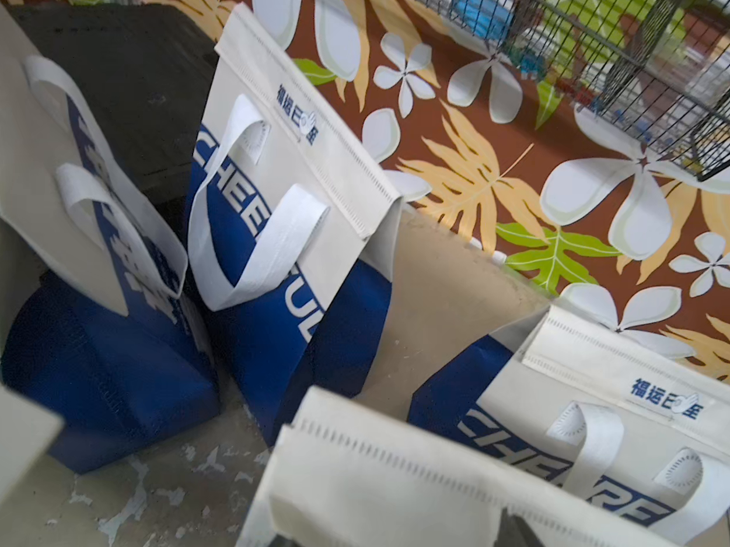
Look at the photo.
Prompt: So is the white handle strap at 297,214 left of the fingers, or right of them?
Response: Left

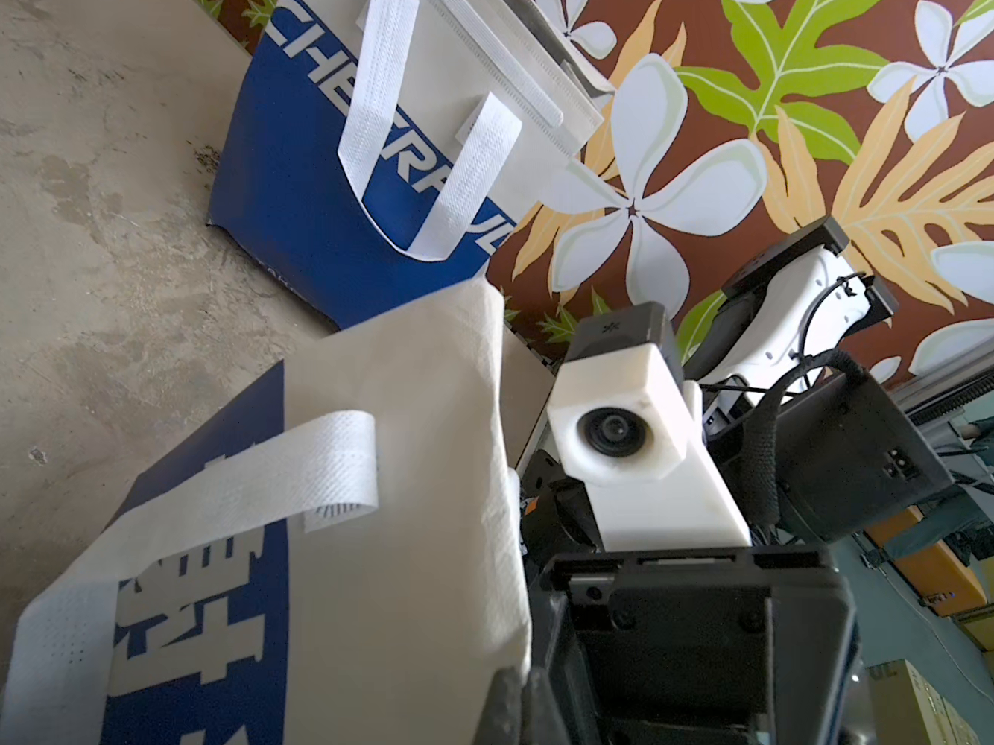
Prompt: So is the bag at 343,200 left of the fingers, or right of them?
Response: Left

